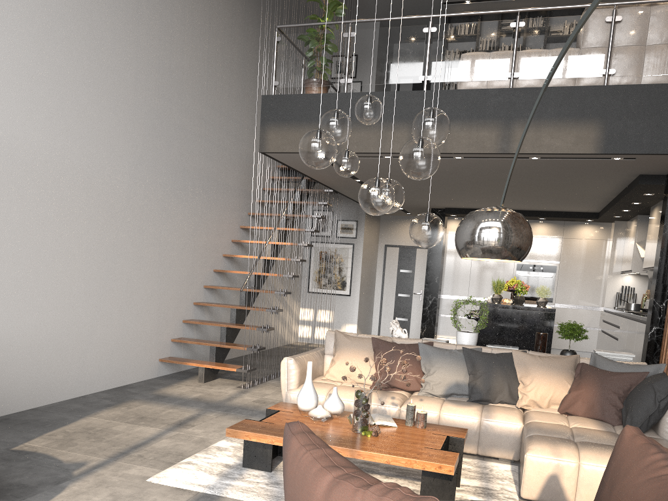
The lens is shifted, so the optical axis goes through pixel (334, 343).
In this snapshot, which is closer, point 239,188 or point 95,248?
point 95,248

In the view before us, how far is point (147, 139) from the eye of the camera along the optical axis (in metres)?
6.26

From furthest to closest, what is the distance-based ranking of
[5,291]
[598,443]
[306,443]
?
[5,291] > [598,443] > [306,443]

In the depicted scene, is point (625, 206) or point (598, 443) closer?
point (598, 443)

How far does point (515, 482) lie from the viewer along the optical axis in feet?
13.3

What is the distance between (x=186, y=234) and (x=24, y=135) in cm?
255

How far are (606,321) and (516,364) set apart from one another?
4.84 meters

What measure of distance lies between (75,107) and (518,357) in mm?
4609

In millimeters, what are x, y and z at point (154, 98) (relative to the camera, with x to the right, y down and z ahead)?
(-1984, -2700, 6302)

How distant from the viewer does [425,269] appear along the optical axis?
37.9ft

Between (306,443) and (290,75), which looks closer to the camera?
(306,443)

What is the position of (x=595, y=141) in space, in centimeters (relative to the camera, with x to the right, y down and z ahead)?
(240, -185, 523)

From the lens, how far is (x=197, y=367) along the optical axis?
304 inches

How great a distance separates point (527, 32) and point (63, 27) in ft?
13.9

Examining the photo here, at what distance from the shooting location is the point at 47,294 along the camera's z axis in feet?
16.9

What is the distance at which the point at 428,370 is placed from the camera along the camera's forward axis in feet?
16.8

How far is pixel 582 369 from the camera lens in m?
4.81

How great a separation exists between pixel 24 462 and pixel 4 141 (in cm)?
260

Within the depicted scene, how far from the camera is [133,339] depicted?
252 inches

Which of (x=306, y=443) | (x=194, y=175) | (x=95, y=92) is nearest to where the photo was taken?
(x=306, y=443)

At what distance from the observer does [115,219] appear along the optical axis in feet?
19.4

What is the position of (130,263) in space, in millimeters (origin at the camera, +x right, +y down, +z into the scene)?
(-2215, -872, 6204)

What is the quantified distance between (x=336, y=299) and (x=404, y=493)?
31.6 ft
